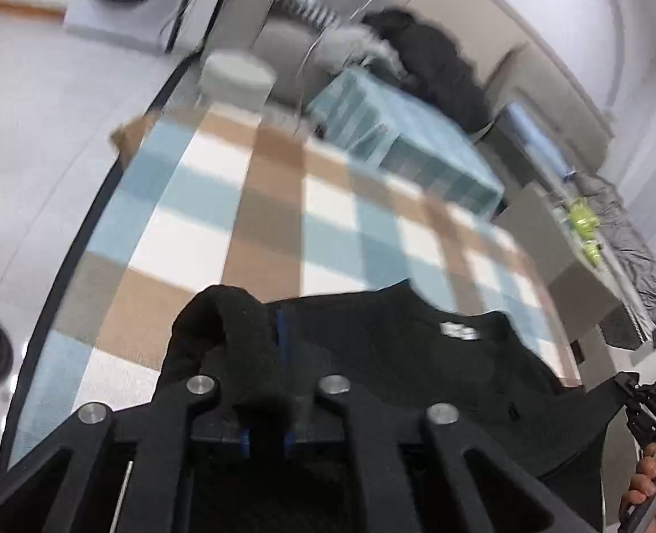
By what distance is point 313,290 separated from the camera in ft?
1.066

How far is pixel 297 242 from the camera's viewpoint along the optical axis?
0.351 metres

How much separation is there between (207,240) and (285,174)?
0.161 meters

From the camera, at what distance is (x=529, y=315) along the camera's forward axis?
0.545m

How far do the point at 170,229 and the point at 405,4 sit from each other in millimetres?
2491

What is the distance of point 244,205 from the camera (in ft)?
1.124

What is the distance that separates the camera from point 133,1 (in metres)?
1.275

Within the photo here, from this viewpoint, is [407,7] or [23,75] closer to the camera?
[23,75]

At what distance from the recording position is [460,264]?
0.513m

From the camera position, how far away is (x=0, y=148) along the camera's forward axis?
0.721 metres

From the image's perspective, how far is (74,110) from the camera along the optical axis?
99.9 centimetres

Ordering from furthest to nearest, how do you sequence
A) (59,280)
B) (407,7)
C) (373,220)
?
(407,7)
(59,280)
(373,220)

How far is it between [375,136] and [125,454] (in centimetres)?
116.0

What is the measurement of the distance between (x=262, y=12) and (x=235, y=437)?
5.831ft

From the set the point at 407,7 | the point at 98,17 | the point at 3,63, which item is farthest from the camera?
the point at 407,7

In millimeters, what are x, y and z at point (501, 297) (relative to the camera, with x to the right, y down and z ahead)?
(284, 56, 520)

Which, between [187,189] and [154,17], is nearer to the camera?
[187,189]

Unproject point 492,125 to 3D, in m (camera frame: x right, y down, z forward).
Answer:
(1.445, -1.127, 2.561)

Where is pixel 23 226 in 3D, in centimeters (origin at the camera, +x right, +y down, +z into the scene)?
(-80.5, -8.5, 66.6)

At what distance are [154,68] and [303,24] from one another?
85.0 centimetres

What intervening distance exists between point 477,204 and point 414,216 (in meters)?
0.980

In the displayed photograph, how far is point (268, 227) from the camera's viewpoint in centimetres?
34.3

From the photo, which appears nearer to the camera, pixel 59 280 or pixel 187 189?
pixel 187 189
